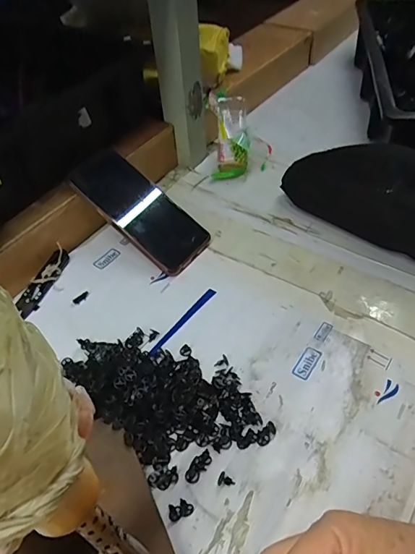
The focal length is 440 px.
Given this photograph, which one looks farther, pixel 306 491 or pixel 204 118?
pixel 204 118

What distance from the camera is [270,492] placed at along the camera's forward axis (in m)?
0.331

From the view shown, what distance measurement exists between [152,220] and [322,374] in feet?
0.834

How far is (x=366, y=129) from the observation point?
2.188 ft

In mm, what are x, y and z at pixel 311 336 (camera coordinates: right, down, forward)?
(100, 57, 423)

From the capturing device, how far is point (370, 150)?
48.8 centimetres

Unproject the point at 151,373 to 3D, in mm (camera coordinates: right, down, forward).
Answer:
(-50, 85, 392)

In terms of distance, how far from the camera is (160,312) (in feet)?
1.490

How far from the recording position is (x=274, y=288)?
0.472 meters

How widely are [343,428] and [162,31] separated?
0.486 meters

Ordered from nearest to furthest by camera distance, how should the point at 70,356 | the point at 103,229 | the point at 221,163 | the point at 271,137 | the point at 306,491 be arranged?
1. the point at 306,491
2. the point at 70,356
3. the point at 103,229
4. the point at 221,163
5. the point at 271,137

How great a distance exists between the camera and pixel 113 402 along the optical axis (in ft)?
1.214

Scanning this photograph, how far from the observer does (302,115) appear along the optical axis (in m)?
0.721

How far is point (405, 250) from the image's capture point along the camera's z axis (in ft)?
1.577

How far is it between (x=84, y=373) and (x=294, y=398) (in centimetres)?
18.8

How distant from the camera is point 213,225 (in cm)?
55.3

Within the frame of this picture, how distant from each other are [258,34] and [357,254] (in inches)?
23.16

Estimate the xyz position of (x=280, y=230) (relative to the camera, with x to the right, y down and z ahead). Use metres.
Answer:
(0.087, -0.056, 0.533)

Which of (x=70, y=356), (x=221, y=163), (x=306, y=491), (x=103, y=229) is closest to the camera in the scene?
(x=306, y=491)

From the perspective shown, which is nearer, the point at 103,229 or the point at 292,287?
the point at 292,287

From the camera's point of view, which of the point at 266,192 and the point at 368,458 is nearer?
the point at 368,458

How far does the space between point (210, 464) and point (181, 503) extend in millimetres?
35

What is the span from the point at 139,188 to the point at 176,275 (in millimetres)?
121
